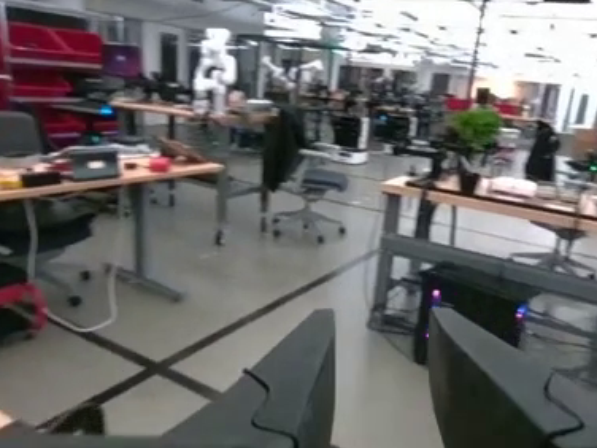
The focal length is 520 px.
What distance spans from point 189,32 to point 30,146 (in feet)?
9.121

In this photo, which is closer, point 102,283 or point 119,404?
point 119,404

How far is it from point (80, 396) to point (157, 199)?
3.027 metres

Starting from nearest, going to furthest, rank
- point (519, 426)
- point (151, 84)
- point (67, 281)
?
point (519, 426), point (67, 281), point (151, 84)

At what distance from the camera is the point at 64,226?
2.674 meters

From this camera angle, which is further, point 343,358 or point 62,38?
point 62,38

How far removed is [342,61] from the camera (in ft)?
16.275

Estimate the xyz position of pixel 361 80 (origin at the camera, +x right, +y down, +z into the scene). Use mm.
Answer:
(607, -1369, 4920)

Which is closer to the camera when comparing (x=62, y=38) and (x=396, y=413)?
(x=396, y=413)

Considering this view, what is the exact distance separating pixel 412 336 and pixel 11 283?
1.949 m

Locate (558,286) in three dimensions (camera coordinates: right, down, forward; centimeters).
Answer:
(119.8, 28.9, 228.4)

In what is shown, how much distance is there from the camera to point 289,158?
3.993 meters

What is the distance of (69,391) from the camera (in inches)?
83.00

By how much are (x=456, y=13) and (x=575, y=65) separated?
3.950ft

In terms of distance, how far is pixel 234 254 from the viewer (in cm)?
374.6

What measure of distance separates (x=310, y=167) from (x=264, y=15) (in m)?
1.807

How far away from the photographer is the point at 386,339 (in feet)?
8.925

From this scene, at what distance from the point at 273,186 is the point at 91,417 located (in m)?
3.426

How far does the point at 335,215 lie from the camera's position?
15.873 ft

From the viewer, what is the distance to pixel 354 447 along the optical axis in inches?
74.76

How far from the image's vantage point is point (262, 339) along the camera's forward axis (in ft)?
8.646

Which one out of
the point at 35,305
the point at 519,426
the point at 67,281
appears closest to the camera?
the point at 519,426

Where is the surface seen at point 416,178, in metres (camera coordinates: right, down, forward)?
(0.631, -0.239, 2.704)
